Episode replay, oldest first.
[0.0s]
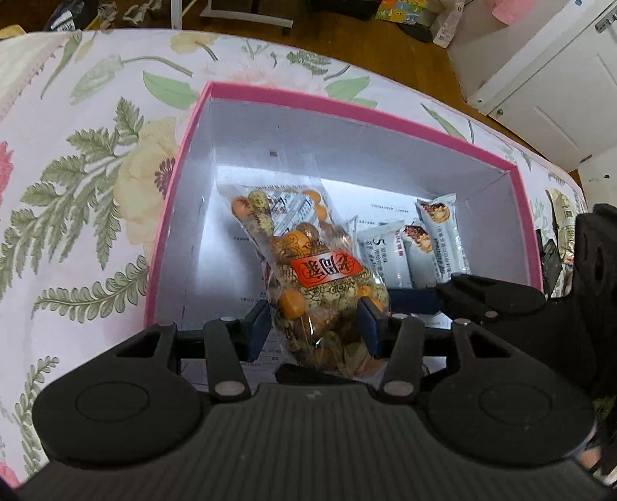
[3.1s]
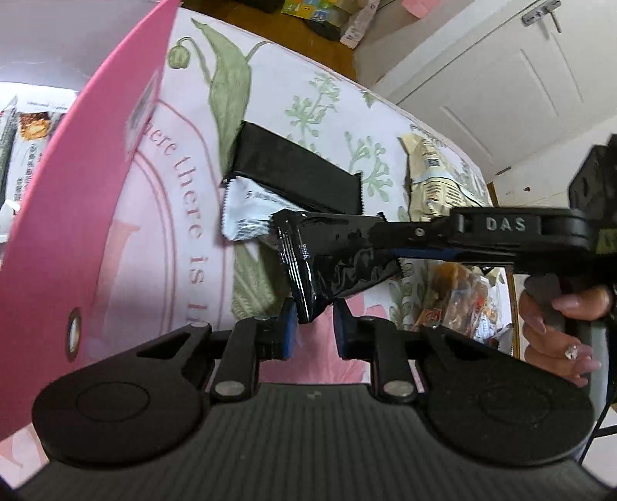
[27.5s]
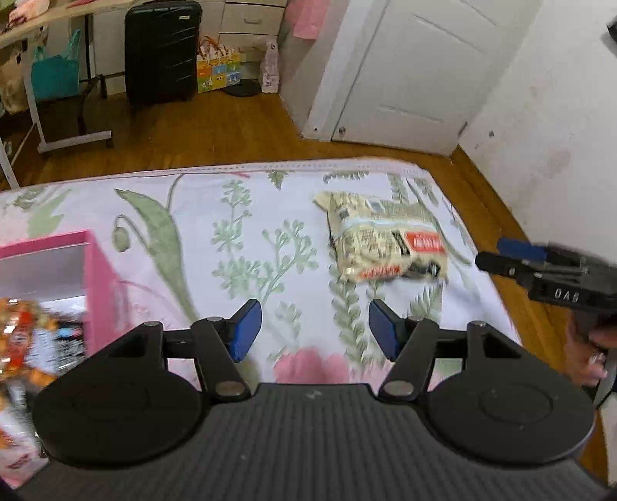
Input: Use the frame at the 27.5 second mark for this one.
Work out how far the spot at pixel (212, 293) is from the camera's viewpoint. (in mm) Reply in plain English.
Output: Roughly 300 millimetres.
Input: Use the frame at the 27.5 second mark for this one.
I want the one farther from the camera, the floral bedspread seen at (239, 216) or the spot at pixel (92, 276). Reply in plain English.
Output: It's the floral bedspread seen at (239, 216).
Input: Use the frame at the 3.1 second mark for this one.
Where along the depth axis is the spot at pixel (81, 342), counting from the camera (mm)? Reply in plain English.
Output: The depth is 101 millimetres.
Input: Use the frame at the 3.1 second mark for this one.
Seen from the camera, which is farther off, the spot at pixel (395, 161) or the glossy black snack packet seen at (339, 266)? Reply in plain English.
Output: My answer is the spot at pixel (395, 161).
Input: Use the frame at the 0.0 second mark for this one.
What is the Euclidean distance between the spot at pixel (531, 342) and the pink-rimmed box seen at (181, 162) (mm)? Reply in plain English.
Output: The distance is about 216 millimetres.
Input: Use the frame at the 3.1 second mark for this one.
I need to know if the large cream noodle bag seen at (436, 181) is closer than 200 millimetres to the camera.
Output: no
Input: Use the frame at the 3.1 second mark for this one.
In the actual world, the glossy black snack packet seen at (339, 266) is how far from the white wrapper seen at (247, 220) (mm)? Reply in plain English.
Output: Roughly 60 millimetres in a straight line.
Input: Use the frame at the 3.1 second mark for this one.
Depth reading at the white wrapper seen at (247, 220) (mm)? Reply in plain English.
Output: Depth: 163 millimetres.
